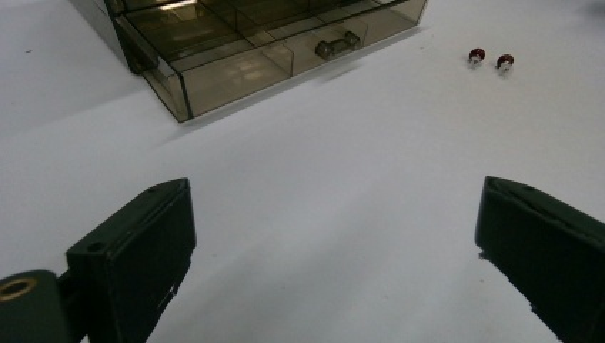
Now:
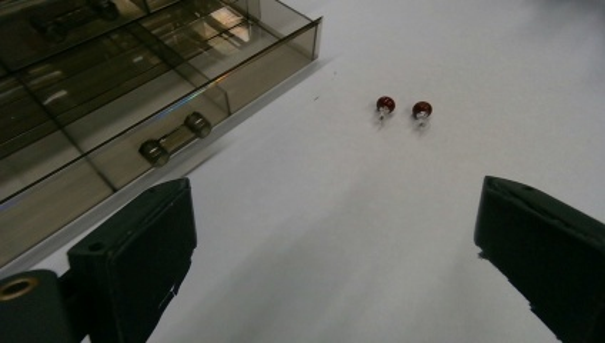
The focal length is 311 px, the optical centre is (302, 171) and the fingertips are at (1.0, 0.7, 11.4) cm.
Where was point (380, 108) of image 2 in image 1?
[472, 56]
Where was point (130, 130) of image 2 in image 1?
[307, 32]
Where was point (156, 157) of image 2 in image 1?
[326, 54]
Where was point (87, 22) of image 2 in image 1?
out of view
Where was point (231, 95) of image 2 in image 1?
[370, 28]
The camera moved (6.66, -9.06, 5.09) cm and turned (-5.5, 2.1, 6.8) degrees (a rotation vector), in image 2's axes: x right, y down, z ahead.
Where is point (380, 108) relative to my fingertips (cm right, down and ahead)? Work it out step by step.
Match in image 1: (472, 56)
Lens distortion: small
With the camera's turn undone = (472, 56) rotated by (5.5, -2.1, -6.8) degrees = (448, 4)
Parallax in y = 4 - 108 = -104 px
Pixels from centre = 4 - 171 = -167 px
Depth = (focal length × move down - pixels from centre × move ahead) / parallax = (311 × (-9.06) - (-167) × 5.09) / (-104) = (-2817.66 - (-850.03)) / (-104) = -1967.63 / (-104) = 18.9 cm
Right of the camera = (x - centre x) × depth / focal length = (380 - 302) × 18.9 / 311 = 4.7 cm
Down from the camera = (y - centre y) × depth / focal length = (108 - 171) × 18.9 / 311 = -3.8 cm
From the fingertips = (right, down, depth) - fingertips = (4.7, -3.8, 18.9) - (1.0, 0.7, 11.4) = (3.7, -4.5, 7.5) cm
Between the fingers? no
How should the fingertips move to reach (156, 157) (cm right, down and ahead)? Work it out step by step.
Match in image 1: (326, 54)
Lens distortion: small
With the camera's turn undone = (326, 54) rotated by (5.5, -2.1, -6.8) degrees = (299, 17)
Parallax in x = 299 - 156 = 143 px
Pixels from centre = 299 - 302 = -3 px
Depth = (focal length × move right - pixels from centre × move ahead) / parallax = (311 × 6.66 - (-3) × 5.09) / 143 = (2071.26 - (-15.27)) / 143 = 2086.53 / 143 = 14.6 cm
Right of the camera = (x - centre x) × depth / focal length = (156 - 302) × 14.6 / 311 = -6.9 cm
Down from the camera = (y - centre y) × depth / focal length = (157 - 171) × 14.6 / 311 = -0.7 cm
From the fingertips = (right, down, depth) - fingertips = (-6.9, -0.7, 14.6) - (1.0, 0.7, 11.4) = (-7.9, -1.4, 3.2) cm
Between the fingers? no
